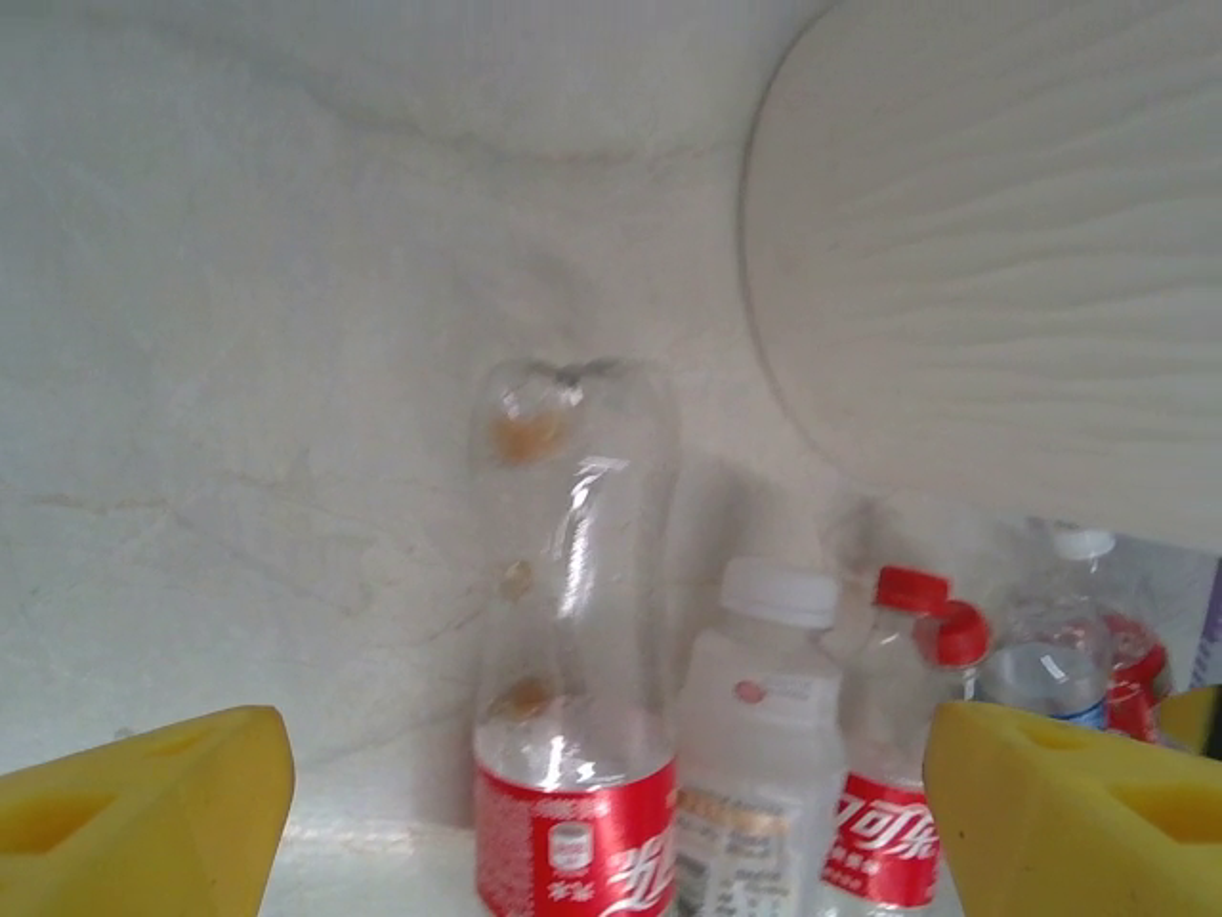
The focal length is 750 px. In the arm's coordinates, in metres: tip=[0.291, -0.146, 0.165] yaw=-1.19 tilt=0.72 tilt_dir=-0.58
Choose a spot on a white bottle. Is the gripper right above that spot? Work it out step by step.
White bottle: at (760, 759)
Where the gripper would land: (298, 559)
Error right in the image: about 0.128 m
Error up in the image: about -0.073 m
Image right, in the arm's axes = (cos(yaw), sin(yaw)) = (cos(-1.19), sin(-1.19)) = (0.372, -0.928)
Image up, in the arm's axes = (-sin(yaw), cos(yaw)) = (0.928, 0.372)
Move = error right * image right + error up * image up = 0.128 * (0.372, -0.928) + (-0.073) * (0.928, 0.372) = (-0.020, -0.146) m
Target = tip + move = (0.291, -0.146) + (-0.020, -0.146) = (0.271, -0.292) m
Distance to move = sqrt((-0.020)^2 + (-0.146)^2) = 0.147 m
Lined up (within 0.02 m)? 0.147 >= 0.02, so no
